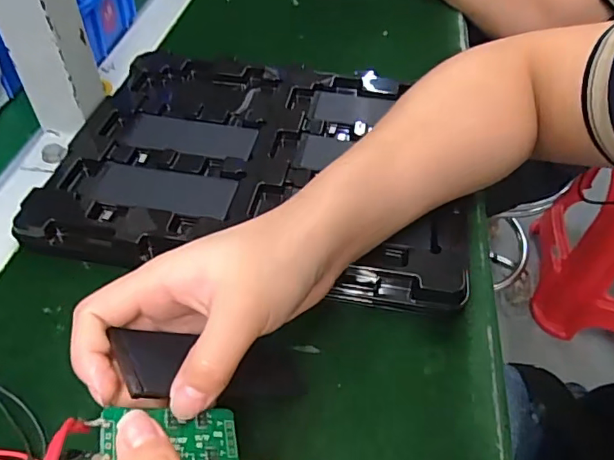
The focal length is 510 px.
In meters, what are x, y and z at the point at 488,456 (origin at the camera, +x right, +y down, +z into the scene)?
(0.087, 0.109, 0.247)

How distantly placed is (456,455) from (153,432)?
14.6cm

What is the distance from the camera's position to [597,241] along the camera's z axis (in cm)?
101.8

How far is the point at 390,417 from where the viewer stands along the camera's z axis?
26.1 centimetres

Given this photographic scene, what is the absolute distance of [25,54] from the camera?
1.142 feet

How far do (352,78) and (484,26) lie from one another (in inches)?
9.14

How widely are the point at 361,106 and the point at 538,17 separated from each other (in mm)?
278

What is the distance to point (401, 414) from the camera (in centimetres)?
26.2

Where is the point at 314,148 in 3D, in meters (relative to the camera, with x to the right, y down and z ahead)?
(0.006, -0.062, 0.387)

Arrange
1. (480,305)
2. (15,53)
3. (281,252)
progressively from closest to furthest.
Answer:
1. (281,252)
2. (480,305)
3. (15,53)

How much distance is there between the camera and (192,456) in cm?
20.0

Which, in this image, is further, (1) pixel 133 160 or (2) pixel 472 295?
(1) pixel 133 160

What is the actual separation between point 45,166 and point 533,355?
1.13 meters

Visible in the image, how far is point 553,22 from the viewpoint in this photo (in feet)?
1.79

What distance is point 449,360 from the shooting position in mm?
282

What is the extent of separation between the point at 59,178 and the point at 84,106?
0.07 m

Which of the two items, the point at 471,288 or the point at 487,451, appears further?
the point at 471,288

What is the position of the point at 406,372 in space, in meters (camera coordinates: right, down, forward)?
(0.053, 0.077, 0.277)

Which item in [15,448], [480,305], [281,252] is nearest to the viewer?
[281,252]

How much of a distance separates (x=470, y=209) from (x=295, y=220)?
16.0 centimetres

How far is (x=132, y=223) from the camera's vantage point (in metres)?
0.32

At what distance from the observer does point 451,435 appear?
0.25 m

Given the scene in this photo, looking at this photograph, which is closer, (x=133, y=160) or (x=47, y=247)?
(x=47, y=247)
